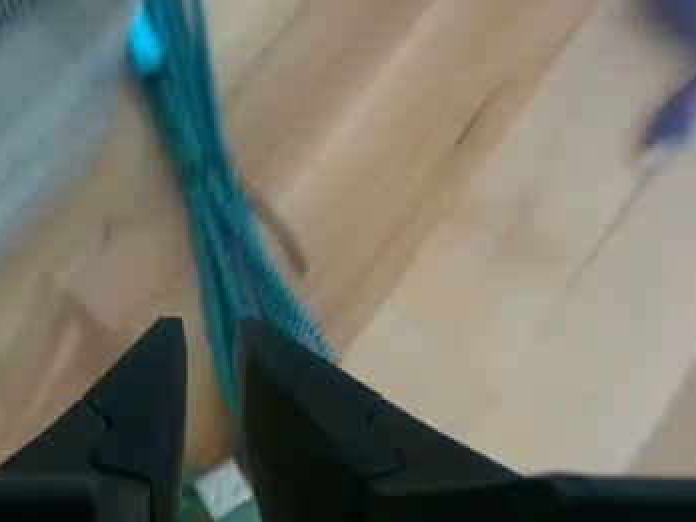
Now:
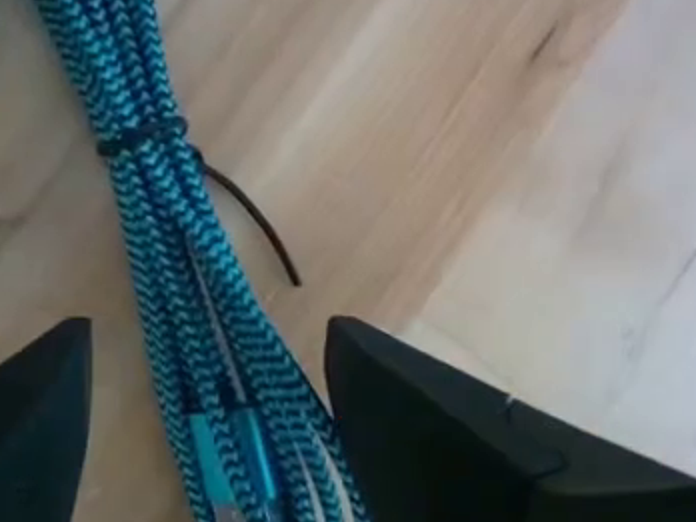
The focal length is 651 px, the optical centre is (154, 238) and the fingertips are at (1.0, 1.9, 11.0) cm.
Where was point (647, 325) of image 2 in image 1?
[547, 318]
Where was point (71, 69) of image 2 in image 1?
[164, 129]
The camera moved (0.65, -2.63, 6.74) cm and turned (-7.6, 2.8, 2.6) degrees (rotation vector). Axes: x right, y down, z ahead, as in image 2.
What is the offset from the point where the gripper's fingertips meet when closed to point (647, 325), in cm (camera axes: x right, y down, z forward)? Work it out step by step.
In image 1: (547, 318)
Lens distortion: small
Corrected for the turn = (547, 318) rotated by (7.6, -2.8, -2.6) degrees = (504, 214)
Disparity in x = 504 - 647 = -143 px
Pixels from centre = 504 - 154 = 350 px
Depth = (focal length * move right - pixels from centre * move ahead) / disparity = (651 * 0.65 - 350 * 6.74) / (-143) = (423.15 - 2359) / (-143) = -1935.85 / (-143) = 13.5 cm
Right of the camera ≈ 10.4 cm
Down from the camera ≈ 1.8 cm
Offset = (right, down, depth) - fingertips = (10.4, 1.8, 13.5) - (1.0, 1.9, 11.0) = (9.4, -0.1, 2.5) cm
Between the fingers? no
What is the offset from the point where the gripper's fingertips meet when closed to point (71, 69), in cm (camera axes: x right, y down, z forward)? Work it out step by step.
In image 1: (164, 129)
Lens distortion: small
Corrected for the turn = (164, 129) rotated by (7.6, -2.8, -2.6) degrees = (125, 38)
Disparity in x = 125 - 71 = 54 px
Pixels from centre = 125 - 154 = -29 px
Depth = (focal length * move right - pixels from centre * move ahead) / disparity = (651 * 0.65 - (-29) * 6.74) / 54 = (423.15 - (-195.46)) / 54 = 618.61 / 54 = 11.5 cm
Right of the camera = (x - centre x) * depth / focal length = (71 - 154) * 11.5 / 651 = -1.5 cm
Down from the camera = (y - centre y) * depth / focal length = (69 - 238) * 11.5 / 651 = -3.0 cm
Offset = (right, down, depth) - fingertips = (-1.5, -3.0, 11.5) - (1.0, 1.9, 11.0) = (-2.5, -4.9, 0.5) cm
Between the fingers? no
